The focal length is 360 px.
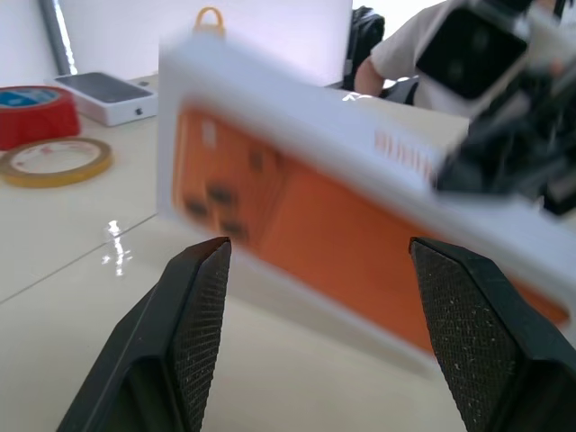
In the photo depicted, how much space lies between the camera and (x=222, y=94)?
0.429 ft

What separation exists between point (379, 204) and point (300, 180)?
32mm

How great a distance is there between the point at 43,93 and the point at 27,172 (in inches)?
6.41

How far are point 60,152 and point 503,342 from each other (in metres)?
0.483

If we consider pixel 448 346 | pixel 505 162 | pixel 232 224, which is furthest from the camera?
pixel 232 224

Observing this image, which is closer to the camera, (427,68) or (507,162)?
(507,162)

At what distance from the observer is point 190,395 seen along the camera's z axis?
66mm

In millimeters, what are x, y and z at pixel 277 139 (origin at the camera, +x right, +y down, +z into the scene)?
(-4, -30, 134)

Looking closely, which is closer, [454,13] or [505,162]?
[505,162]

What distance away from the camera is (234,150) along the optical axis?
144 mm

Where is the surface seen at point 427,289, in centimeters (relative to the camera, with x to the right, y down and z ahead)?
(3.6, 1.9, 9.3)

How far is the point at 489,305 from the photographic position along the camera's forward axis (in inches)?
2.54

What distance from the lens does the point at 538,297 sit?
0.134 metres

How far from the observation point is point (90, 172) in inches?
14.76

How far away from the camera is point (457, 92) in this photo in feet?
0.611

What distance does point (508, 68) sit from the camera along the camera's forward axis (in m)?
0.170

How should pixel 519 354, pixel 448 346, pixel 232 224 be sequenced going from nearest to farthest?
pixel 519 354, pixel 448 346, pixel 232 224

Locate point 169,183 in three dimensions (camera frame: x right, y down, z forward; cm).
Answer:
(-5.7, -1.7, 16.8)

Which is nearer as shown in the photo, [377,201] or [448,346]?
[448,346]

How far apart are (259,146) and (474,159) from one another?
0.078 m

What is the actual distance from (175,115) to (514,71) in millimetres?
160

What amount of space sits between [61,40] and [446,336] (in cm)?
101.5

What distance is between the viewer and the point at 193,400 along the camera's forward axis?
68 millimetres
